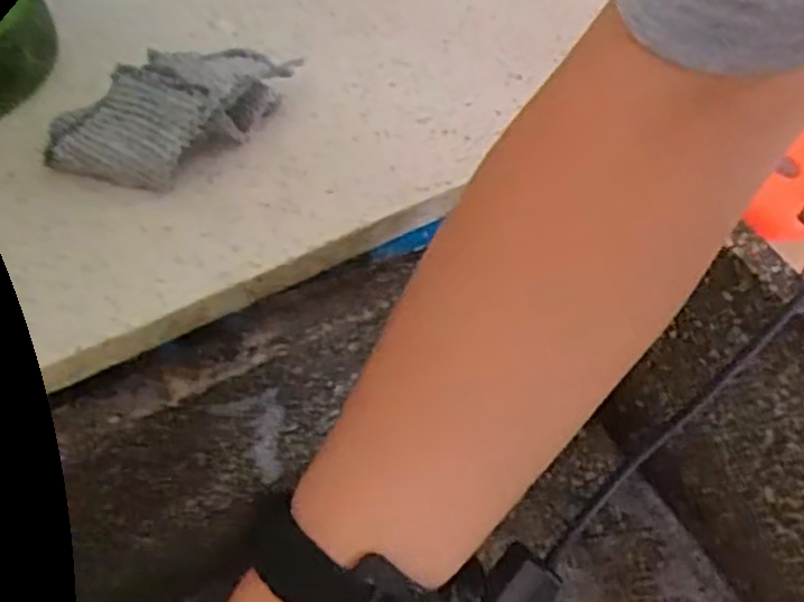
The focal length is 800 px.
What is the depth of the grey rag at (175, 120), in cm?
31.5
